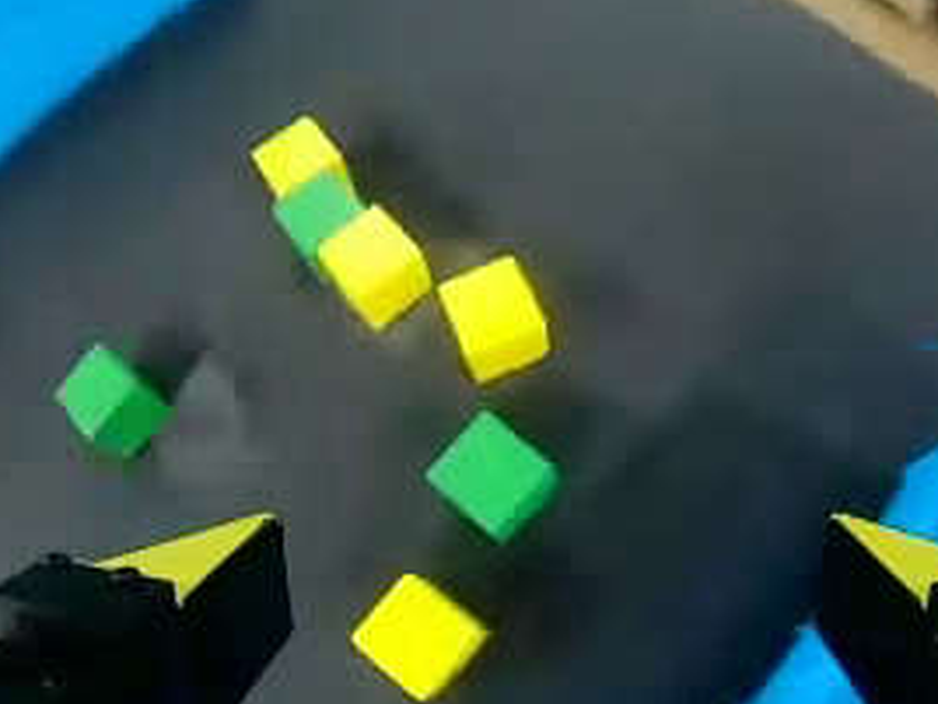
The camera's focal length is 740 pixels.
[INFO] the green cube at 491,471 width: 1.3 inches
